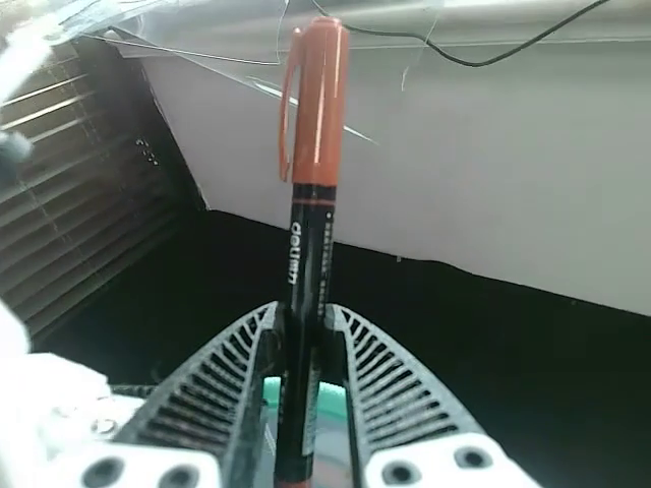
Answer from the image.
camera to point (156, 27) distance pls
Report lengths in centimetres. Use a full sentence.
The distance from the camera to point (156, 27) is 36.3 centimetres.
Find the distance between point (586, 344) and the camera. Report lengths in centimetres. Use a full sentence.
In camera coordinates, point (586, 344) has a depth of 38.2 centimetres.
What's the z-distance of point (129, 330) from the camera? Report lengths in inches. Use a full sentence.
Point (129, 330) appears at a camera distance of 18.6 inches.
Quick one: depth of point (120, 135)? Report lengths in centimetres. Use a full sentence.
Point (120, 135) sits 51.0 centimetres from the camera.
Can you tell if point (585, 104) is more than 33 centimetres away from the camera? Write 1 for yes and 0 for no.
0
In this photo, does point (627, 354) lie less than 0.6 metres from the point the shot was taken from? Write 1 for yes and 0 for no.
1
